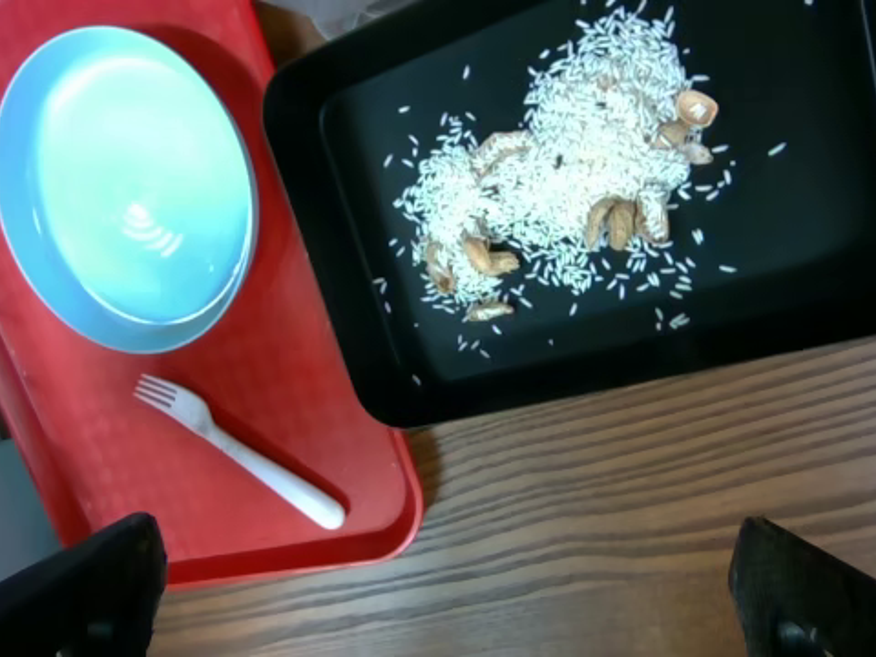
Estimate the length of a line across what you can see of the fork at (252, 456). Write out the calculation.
Real size ≈ 16.6 cm
Edges: (140, 378), (344, 520)
Size in pixels = √((344 − 140)² + (520 − 378)²) = 249 px
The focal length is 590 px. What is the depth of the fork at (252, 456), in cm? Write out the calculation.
Depth = focal length × real size ÷ size in pixels = 590 × 16.6 ÷ 249 = 39.3 cm
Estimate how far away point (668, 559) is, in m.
0.32
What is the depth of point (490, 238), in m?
0.30
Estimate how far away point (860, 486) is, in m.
0.28
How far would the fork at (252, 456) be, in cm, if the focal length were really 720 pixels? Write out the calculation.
Depth = focal length × real size ÷ size in pixels = 720 × 16.6 ÷ 249 = 48.0 cm
